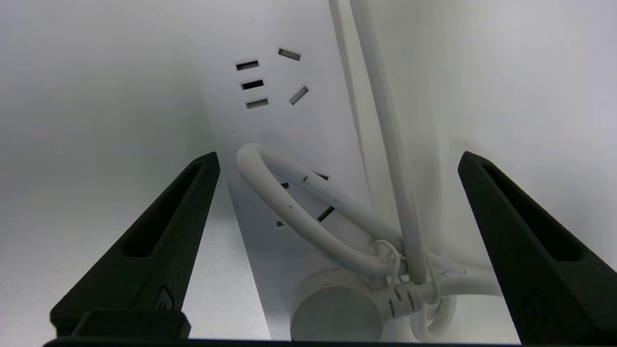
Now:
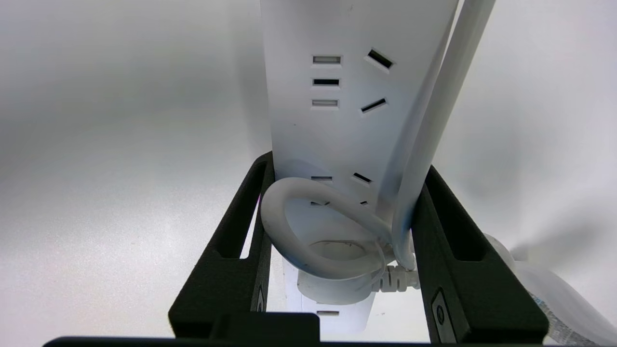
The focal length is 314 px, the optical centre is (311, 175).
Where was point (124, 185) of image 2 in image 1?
[50, 239]
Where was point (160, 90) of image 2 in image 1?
[105, 103]
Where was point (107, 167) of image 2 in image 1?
[26, 213]
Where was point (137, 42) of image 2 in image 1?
[73, 33]
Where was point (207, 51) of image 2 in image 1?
[175, 48]
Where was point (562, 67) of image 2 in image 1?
out of view
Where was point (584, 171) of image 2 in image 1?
out of view
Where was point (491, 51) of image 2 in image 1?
[576, 52]
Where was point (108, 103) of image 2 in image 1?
[28, 121]
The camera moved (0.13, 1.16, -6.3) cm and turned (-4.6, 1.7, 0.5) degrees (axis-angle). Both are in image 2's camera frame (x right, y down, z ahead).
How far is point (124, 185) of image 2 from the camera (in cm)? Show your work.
In image 1: (50, 239)
Lens distortion: small
With the camera's turn undone = (50, 239) rotated by (4.6, -1.7, -0.5) degrees = (38, 217)
Shift in x = 38 - 124 = -86 px
Pixels from centre = 38 - 311 = -273 px
Depth = (focal length * move right - pixels from centre * move ahead) / shift = (314 * 0.13 - (-273) * (-6.3)) / (-86) = (40.82 - 1719.9) / (-86) = -1679.08 / (-86) = 19.5 cm
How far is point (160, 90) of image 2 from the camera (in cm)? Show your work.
In image 1: (105, 103)
Lens distortion: small
With the camera's turn undone = (105, 103) rotated by (4.6, -1.7, -0.5) degrees = (86, 76)
Shift in x = 86 - 160 = -74 px
Pixels from centre = 86 - 311 = -225 px
Depth = (focal length * move right - pixels from centre * move ahead) / shift = (314 * 0.13 - (-225) * (-6.3)) / (-74) = (40.82 - 1417.5) / (-74) = -1376.68 / (-74) = 18.6 cm
